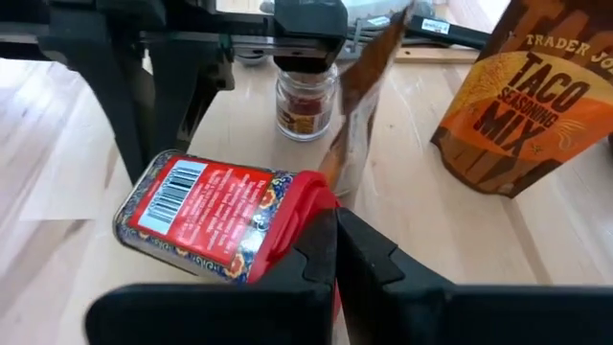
distance from camera to the spot at pixel (253, 148)?
Answer: 22.8 centimeters.
Between the spot at pixel (30, 275) and the spot at pixel (359, 35), what's the distance?
Answer: 30.1 centimeters.
Kindly provide the distance between the spot at pixel (253, 148) and the spot at pixel (102, 166).
Answer: 10.3 centimeters.
